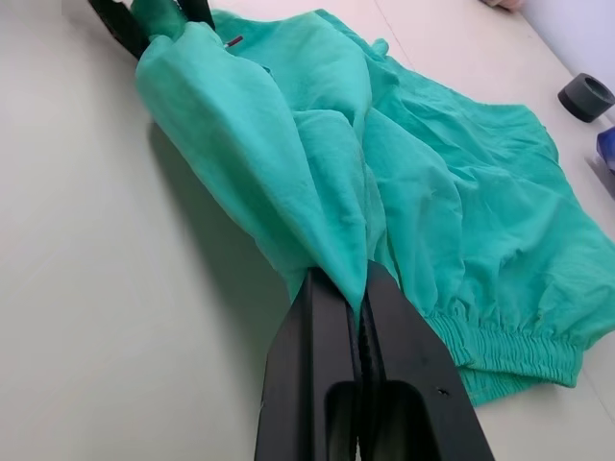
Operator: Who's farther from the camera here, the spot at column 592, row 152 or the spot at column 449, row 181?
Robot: the spot at column 592, row 152
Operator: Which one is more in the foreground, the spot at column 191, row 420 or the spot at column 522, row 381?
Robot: the spot at column 191, row 420
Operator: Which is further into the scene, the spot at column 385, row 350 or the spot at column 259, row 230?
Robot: the spot at column 259, row 230
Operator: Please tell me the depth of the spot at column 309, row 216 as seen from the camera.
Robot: 87 mm
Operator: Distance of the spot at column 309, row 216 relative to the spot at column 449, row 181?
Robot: 164 mm
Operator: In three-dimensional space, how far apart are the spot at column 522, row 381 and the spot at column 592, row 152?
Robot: 408 mm
